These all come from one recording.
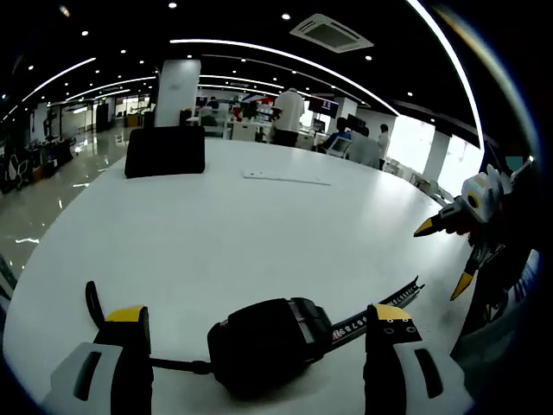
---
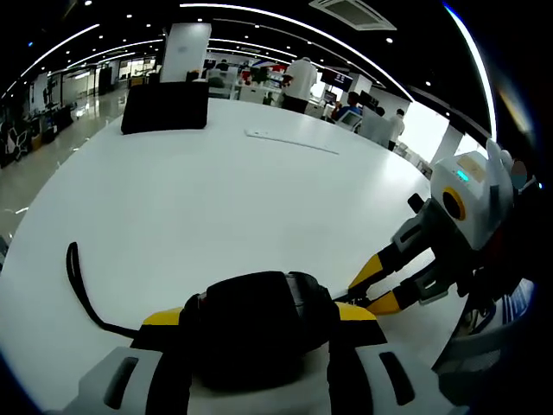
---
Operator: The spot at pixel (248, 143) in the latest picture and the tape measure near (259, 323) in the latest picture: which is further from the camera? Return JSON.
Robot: {"estimate": "spot at pixel (248, 143) in the latest picture"}
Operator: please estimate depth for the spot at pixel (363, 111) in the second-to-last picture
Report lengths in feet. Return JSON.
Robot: {"estimate_ft": 18.4}
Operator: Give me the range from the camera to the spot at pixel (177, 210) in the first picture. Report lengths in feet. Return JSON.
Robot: {"estimate_ft": 1.0}
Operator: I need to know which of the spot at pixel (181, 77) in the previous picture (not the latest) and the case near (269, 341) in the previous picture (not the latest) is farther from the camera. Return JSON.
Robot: {"estimate": "spot at pixel (181, 77) in the previous picture (not the latest)"}
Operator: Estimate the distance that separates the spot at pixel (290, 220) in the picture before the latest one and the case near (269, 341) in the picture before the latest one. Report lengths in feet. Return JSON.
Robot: {"estimate_ft": 0.9}
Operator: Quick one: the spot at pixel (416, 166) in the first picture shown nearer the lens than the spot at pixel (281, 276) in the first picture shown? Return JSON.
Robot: {"estimate": false}
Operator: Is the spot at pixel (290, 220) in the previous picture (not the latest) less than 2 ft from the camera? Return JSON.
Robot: {"estimate": true}
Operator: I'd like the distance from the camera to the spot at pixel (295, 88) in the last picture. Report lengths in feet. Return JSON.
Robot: {"estimate_ft": 7.4}
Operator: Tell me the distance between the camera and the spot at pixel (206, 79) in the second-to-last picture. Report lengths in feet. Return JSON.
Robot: {"estimate_ft": 16.3}
